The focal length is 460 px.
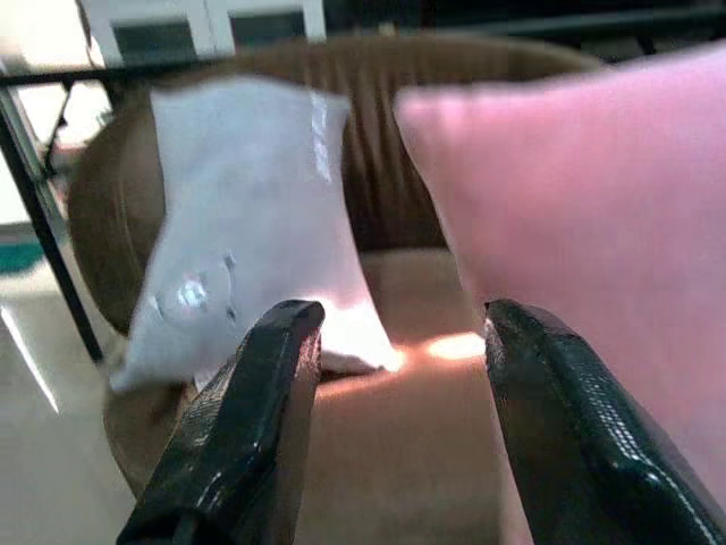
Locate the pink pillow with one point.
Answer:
(591, 249)

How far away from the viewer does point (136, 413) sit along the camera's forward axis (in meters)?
0.498

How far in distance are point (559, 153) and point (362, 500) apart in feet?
1.054

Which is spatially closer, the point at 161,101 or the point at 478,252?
the point at 478,252

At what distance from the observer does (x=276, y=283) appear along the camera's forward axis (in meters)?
0.450

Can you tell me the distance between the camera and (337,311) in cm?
46.7

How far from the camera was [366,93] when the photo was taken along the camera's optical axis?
2.560 feet

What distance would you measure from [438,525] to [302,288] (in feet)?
0.791

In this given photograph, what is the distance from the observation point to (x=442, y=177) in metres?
0.251

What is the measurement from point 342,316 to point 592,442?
1.353 feet

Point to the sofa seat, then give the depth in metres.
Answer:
[408,453], 0.417 metres

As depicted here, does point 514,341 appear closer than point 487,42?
Yes

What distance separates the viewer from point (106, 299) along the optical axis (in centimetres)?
57.7

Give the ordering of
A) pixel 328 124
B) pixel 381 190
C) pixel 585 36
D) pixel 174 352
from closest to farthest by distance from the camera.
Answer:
pixel 174 352 → pixel 328 124 → pixel 381 190 → pixel 585 36

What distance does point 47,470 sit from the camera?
89.2cm

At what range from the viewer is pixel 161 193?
57.8 centimetres

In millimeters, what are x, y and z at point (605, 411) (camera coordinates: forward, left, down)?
(63, -32, 19)

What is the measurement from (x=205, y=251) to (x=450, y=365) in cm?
27.9

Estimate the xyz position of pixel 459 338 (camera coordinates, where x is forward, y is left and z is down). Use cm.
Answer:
(53.2, -10.6, 7.6)
